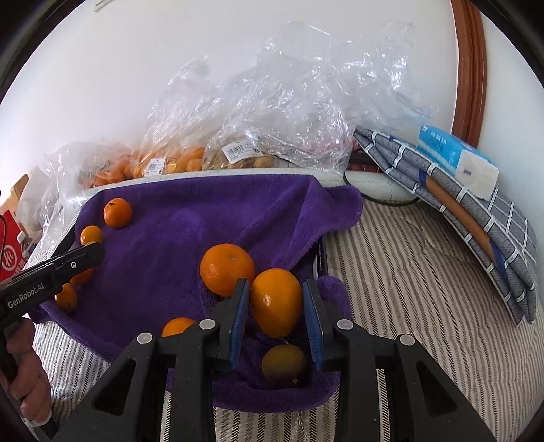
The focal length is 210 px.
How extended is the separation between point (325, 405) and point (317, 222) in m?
0.138

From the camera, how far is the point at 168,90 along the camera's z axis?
0.278m

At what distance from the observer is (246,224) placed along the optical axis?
205mm

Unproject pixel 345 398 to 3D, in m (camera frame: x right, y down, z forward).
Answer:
(0.020, 0.049, 0.044)

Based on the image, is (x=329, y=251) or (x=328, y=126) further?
(x=328, y=126)

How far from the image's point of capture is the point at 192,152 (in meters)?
0.309

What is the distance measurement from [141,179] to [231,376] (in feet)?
0.983

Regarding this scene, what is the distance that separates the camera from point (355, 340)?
6.7cm

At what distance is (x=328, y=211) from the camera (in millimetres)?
181

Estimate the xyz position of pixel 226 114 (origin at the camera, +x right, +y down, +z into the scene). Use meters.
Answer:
(-0.081, -0.194, 0.304)

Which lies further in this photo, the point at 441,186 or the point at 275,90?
the point at 275,90

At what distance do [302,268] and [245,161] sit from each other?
186 millimetres

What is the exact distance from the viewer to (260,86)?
273 millimetres

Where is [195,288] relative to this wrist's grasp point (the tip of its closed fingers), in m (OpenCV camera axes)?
(-0.067, 0.011, 0.030)

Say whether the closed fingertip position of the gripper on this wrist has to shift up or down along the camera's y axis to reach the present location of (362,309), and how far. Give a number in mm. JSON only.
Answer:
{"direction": "down", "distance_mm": 24}

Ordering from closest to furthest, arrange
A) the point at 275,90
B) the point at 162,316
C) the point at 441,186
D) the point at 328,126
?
the point at 162,316, the point at 441,186, the point at 328,126, the point at 275,90

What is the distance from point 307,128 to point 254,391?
270mm

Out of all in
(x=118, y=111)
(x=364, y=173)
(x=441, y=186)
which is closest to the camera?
(x=441, y=186)

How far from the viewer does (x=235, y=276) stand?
140mm

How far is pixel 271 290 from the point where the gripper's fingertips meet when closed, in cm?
1.9

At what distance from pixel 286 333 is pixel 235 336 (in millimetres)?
48

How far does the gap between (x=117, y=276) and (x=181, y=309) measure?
95 mm

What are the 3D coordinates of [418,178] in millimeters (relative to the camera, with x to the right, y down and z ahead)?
(157, -58, 188)

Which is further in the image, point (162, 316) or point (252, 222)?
point (252, 222)

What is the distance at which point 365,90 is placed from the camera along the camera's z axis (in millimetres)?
158

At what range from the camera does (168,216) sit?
235mm

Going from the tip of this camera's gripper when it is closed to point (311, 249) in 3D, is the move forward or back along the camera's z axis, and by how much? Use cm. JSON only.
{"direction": "forward", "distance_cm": 3.6}
